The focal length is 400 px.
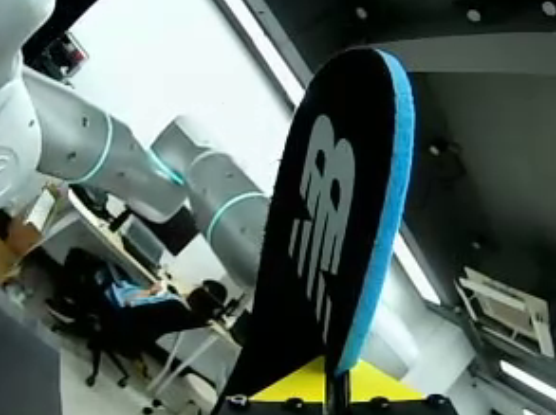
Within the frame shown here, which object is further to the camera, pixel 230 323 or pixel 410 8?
pixel 230 323

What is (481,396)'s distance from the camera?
5.046 meters

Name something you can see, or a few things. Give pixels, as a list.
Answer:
- insole (344, 215)

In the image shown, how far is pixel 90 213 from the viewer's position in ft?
7.999

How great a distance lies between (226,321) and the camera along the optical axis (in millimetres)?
3322

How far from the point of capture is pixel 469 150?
10.631ft

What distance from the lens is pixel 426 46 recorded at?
2300 millimetres

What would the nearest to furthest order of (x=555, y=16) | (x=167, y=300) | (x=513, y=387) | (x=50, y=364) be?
(x=50, y=364), (x=555, y=16), (x=167, y=300), (x=513, y=387)

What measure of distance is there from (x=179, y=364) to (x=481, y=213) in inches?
127.73

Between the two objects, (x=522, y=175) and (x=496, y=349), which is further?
(x=496, y=349)

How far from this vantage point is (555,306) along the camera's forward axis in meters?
3.202

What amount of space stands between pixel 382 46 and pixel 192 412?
9.789 ft

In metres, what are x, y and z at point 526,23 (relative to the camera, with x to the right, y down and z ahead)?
(1.241, -0.965, 1.614)

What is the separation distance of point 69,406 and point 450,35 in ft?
10.065

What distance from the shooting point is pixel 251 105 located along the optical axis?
3.318 metres

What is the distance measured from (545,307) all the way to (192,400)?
288.6cm

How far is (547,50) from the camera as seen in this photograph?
1.539 metres

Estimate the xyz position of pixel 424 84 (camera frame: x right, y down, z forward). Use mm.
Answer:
(1230, -1070, 3168)
